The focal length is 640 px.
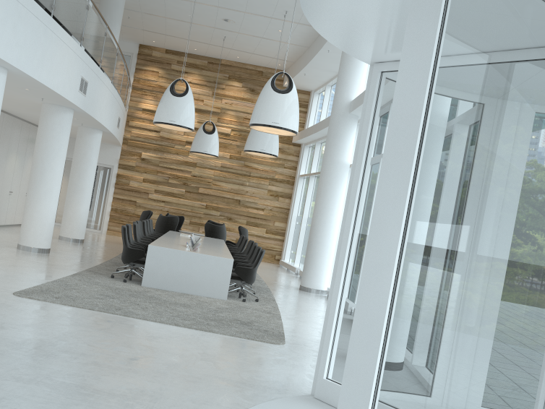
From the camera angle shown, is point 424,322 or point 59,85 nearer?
point 424,322

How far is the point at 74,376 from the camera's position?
518 cm

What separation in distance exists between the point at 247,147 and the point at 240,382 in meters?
10.5

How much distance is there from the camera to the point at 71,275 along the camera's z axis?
10694 mm

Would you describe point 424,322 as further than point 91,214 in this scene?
No

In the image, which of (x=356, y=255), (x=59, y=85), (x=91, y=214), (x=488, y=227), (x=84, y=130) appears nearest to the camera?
(x=488, y=227)

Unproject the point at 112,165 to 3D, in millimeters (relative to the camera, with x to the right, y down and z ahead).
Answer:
(-5588, -1348, 22206)

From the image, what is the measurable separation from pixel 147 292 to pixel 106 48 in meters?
6.94

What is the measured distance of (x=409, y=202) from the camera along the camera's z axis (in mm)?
2853

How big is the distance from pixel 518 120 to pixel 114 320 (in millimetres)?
6130

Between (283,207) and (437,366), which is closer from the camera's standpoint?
(437,366)

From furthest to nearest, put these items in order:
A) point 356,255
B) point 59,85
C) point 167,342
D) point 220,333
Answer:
point 59,85
point 220,333
point 167,342
point 356,255

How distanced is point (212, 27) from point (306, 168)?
597 cm

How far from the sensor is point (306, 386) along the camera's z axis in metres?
6.24

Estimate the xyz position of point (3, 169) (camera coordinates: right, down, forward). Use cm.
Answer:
(-727, -95, 1707)

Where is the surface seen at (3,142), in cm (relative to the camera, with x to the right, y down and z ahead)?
(-714, -164, 1682)

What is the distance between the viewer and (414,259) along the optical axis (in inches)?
110

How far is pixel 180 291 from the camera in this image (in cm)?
1103

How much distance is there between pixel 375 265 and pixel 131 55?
2083cm

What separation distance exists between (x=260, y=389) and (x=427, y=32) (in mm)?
3924

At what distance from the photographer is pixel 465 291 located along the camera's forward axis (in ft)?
8.66

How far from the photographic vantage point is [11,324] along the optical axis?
656 centimetres

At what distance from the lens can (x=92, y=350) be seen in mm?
6121
